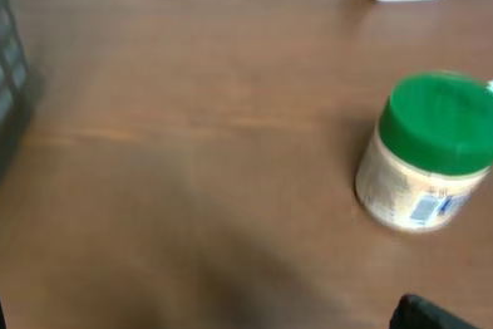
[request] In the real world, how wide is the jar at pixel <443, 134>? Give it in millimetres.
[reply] 66 millimeters.
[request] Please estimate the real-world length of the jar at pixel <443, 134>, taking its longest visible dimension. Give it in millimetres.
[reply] 102 millimeters.
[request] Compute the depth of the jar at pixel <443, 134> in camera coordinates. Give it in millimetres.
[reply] 214 millimeters.
